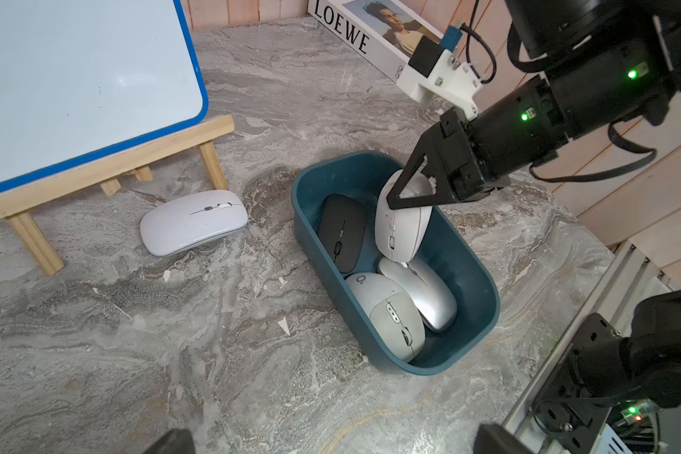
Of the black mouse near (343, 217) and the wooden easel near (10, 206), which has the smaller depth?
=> wooden easel
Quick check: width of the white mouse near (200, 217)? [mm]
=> 55
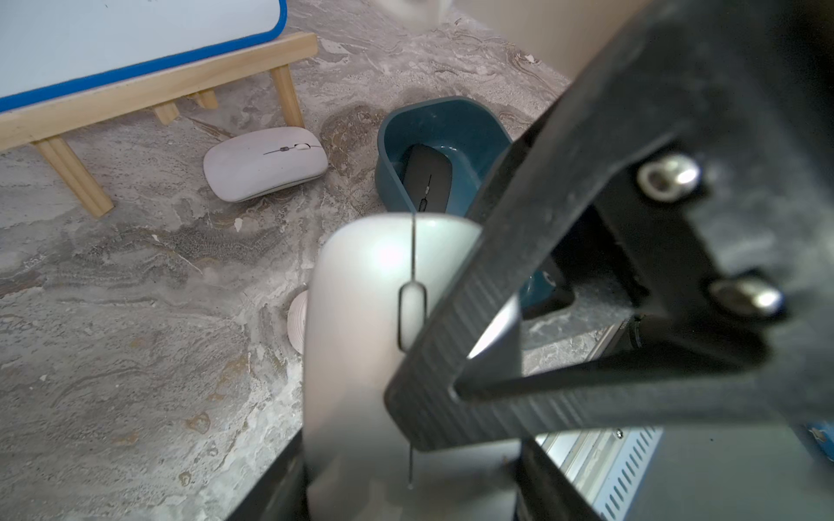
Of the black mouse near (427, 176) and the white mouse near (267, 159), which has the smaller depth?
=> white mouse
